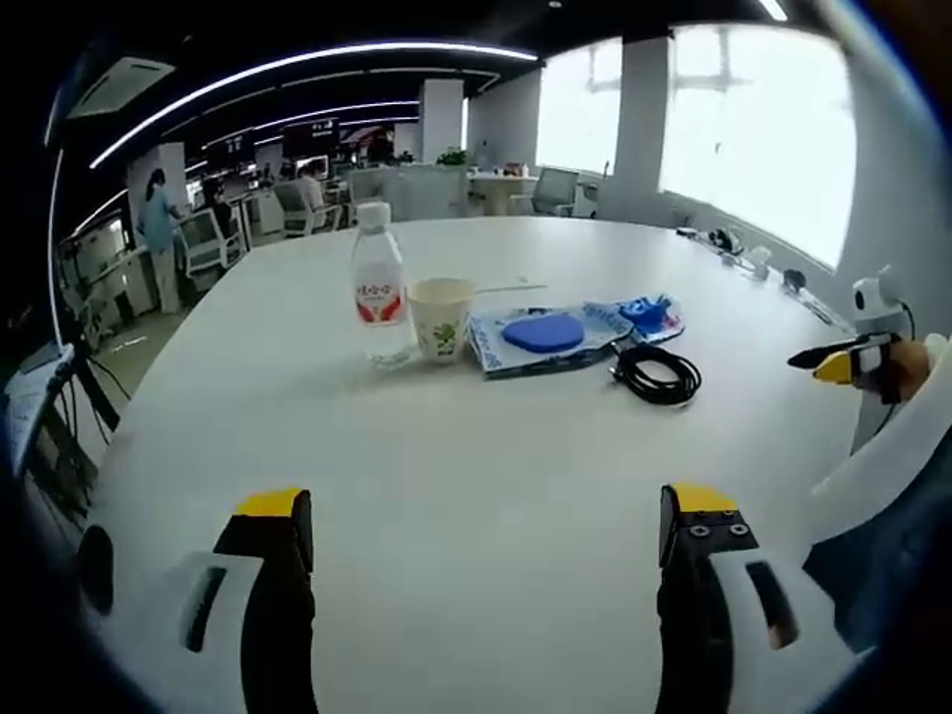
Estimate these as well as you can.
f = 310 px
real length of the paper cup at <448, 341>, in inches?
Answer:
about 3.7 in
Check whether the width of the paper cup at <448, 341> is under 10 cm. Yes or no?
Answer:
yes
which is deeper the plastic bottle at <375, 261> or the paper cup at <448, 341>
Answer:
the paper cup
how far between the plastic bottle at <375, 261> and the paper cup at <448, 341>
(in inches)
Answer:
about 4.5 in
